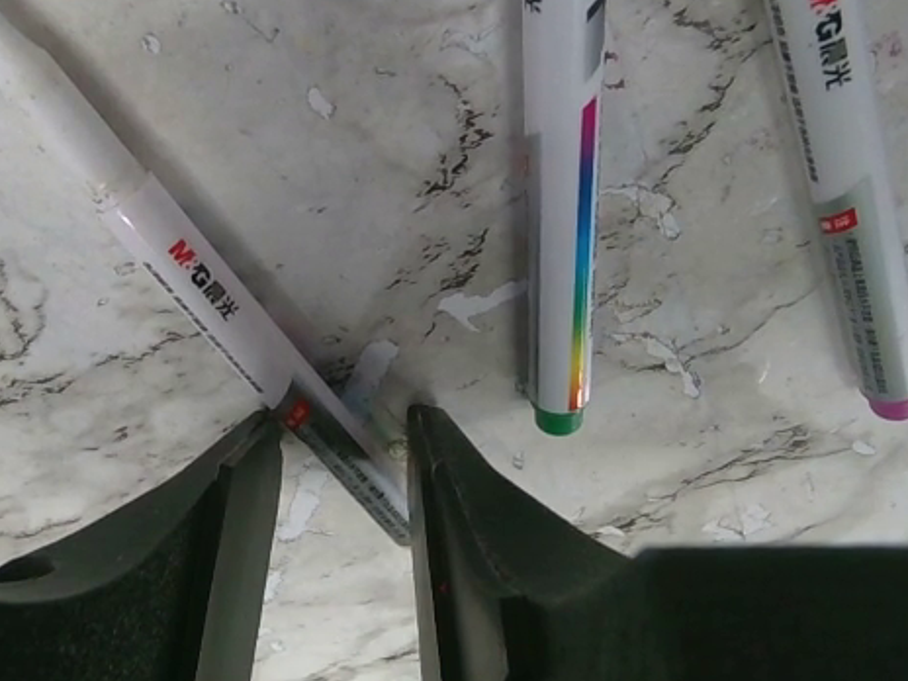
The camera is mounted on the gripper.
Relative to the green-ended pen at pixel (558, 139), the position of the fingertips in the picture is lower.
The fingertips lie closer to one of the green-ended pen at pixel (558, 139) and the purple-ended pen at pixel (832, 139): the green-ended pen.
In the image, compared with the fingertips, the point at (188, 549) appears lower.
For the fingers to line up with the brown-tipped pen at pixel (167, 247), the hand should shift 24 mm left.
